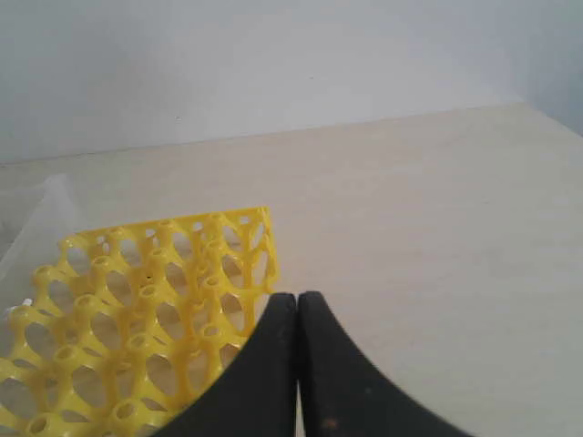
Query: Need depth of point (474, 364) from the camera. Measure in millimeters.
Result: Looks like 316 millimeters.
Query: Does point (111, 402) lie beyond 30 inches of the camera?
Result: No
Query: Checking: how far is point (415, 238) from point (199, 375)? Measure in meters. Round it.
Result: Close to 0.24 meters.
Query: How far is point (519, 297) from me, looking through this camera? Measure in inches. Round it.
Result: 14 inches or so.
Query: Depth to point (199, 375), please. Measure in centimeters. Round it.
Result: 31 centimeters.
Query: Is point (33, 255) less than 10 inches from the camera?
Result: No
